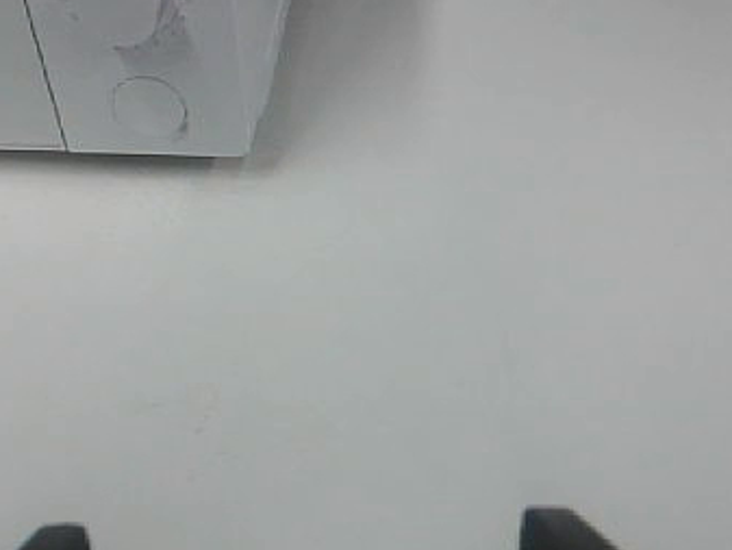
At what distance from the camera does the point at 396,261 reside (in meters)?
0.490

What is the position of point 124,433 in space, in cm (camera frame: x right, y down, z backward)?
(-9.6, 6.3, -42.4)

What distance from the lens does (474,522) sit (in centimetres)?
39.9

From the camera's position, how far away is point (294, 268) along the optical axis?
486 millimetres

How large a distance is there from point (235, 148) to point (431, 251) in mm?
104

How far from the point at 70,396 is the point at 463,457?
6.31 inches

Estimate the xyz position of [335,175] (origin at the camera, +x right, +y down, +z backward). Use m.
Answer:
(-0.015, -0.049, -0.530)

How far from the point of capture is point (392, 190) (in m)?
0.523

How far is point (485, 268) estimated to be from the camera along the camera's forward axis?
0.488 m

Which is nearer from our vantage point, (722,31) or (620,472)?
(620,472)

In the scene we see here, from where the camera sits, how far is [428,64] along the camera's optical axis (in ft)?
1.948

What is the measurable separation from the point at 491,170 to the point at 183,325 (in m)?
0.172

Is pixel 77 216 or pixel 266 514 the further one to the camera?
pixel 77 216

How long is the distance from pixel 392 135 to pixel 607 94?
11.6 cm

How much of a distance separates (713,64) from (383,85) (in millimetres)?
175

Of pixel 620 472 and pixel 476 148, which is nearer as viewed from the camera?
pixel 620 472

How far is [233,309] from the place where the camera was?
1.537 ft

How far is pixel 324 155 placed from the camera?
1.773 ft

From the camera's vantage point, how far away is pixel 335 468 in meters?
0.414

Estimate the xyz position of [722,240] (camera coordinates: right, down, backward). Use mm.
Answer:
(159, -15, -504)

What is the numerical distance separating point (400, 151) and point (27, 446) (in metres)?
0.234
